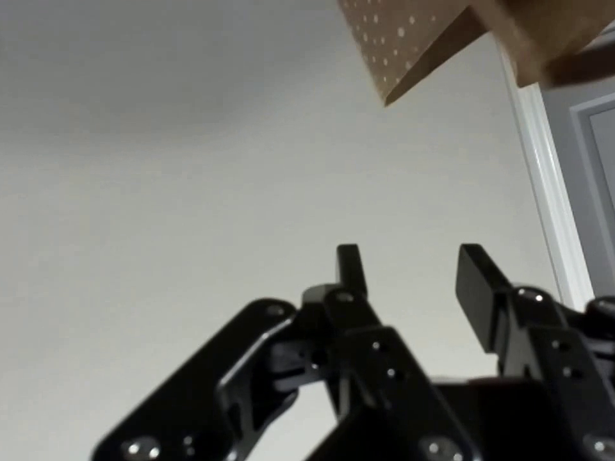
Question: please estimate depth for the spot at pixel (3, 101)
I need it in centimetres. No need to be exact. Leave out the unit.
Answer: 53

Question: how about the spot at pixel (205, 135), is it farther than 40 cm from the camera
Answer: Yes

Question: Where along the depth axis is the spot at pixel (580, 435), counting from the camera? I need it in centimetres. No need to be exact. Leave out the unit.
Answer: 7

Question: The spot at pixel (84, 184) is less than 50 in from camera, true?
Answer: Yes

